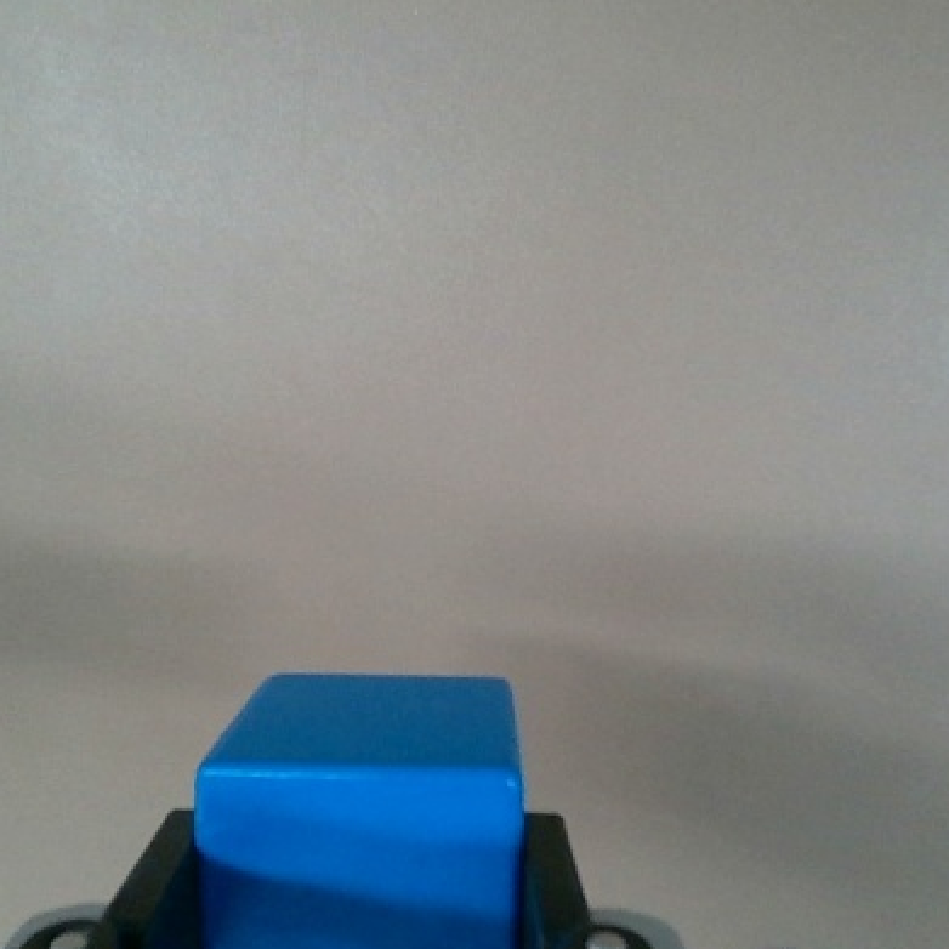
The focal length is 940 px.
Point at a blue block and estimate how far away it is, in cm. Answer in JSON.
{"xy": [360, 906], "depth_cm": 13.5}
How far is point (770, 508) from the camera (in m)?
0.334
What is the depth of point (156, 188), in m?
0.329
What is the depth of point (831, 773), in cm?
35.0
